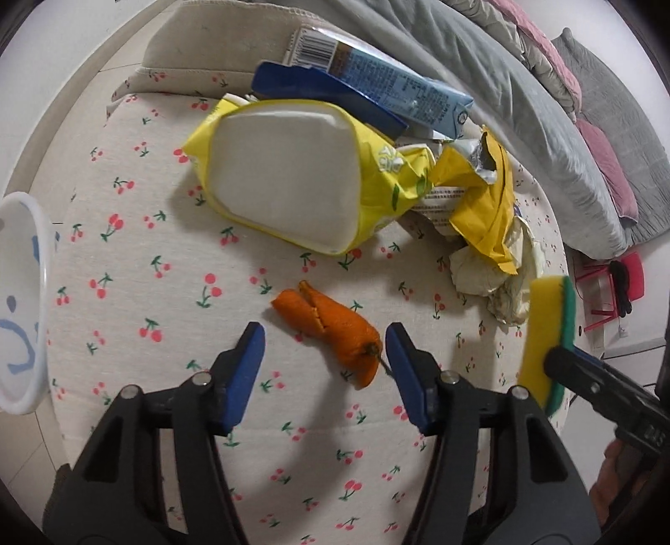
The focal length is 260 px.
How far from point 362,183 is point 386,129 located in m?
0.027

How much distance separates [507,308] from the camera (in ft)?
0.553

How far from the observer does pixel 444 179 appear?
0.102 m

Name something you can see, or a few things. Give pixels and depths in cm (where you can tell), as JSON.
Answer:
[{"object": "light blue carton", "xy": [394, 80], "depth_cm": 10.8}, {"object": "orange peel", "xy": [331, 329], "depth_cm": 12.9}, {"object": "yellow wipes pack", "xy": [293, 185], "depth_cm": 10.8}, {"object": "dark blue wrapper", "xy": [318, 92], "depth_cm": 8.6}, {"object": "white bin", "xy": [21, 302]}, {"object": "cherry-print cloth", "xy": [168, 260], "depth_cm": 12.3}]

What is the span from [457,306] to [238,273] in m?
0.157

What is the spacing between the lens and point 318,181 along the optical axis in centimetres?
10.4

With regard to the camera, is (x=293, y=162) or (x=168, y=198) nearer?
(x=293, y=162)

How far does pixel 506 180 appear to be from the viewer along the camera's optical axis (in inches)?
5.53

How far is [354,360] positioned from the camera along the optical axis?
13.2cm

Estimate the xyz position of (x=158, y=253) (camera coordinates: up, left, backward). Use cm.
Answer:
(0.6, 9.2, -12.1)

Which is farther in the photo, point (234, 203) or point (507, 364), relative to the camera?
point (507, 364)

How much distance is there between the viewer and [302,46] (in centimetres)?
9.2

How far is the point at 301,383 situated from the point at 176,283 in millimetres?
86

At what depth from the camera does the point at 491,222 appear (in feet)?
0.438

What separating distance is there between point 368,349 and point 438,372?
5.7cm

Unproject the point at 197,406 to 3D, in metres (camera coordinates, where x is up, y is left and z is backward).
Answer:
(-0.042, 0.037, -0.061)

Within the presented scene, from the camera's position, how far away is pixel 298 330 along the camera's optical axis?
0.137 metres

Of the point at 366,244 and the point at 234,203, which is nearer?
the point at 234,203
